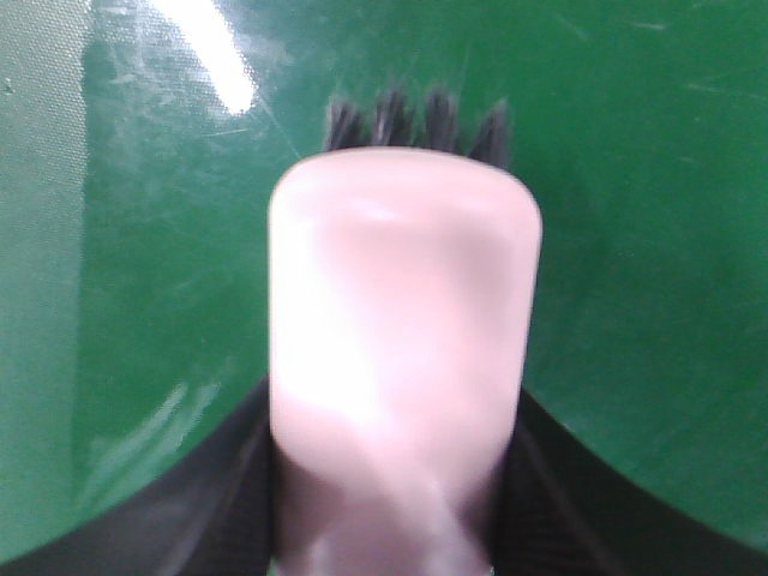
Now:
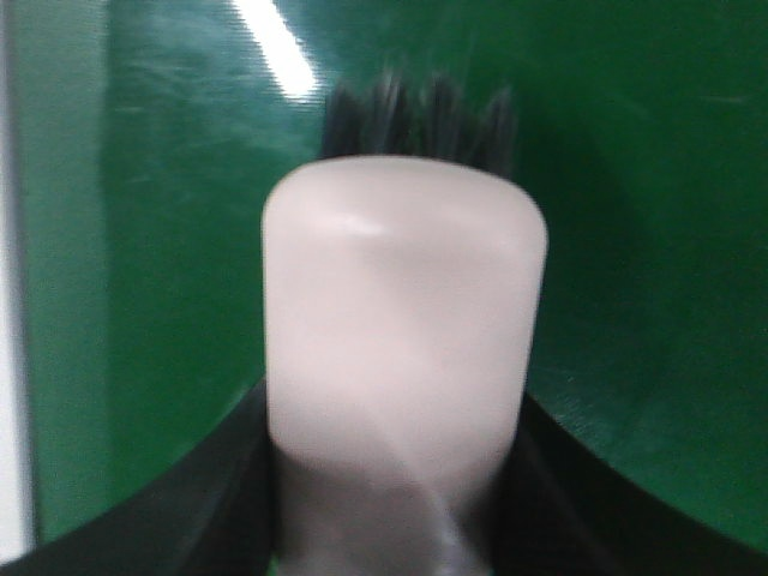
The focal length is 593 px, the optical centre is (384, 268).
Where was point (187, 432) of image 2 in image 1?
[155, 343]
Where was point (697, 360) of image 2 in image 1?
[625, 263]
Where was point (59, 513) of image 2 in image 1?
[13, 435]
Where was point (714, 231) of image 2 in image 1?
[639, 143]
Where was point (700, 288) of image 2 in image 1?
[627, 196]
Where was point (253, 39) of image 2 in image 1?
out of view
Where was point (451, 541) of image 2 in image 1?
moved
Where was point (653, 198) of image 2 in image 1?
[589, 113]
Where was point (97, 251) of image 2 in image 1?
[74, 155]
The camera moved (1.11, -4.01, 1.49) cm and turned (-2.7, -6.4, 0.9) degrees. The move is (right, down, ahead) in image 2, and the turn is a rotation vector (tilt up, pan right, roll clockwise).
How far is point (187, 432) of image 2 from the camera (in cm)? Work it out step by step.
In image 1: (155, 343)
Lens distortion: small
With the camera's turn undone = (155, 343) rotated by (2.7, 6.4, -0.9) degrees = (230, 316)
Parallax in y = 316 − 432 = -116 px
Pixels from centre = 316 − 268 = 48 px
Depth = (focal length × move down − pixels from centre × move ahead) ÷ parallax = (593 × (-4.01) − 48 × 1.49) ÷ (-116) = (-2377.93 − 71.52) ÷ (-116) = -2449.45 ÷ (-116) = 21.1 cm
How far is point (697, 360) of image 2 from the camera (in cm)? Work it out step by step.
In image 1: (625, 263)
Lens distortion: small
With the camera's turn undone = (625, 263) rotated by (2.7, 6.4, -0.9) degrees = (706, 229)
Parallax in y = 229 − 360 = -131 px
Pixels from centre = 229 − 268 = -39 px
Depth = (focal length × move down − pixels from centre × move ahead) ÷ parallax = (593 × (-4.01) − (-39) × 1.49) ÷ (-131) = (-2377.93 − (-58.11)) ÷ (-131) = -2319.82 ÷ (-131) = 17.7 cm
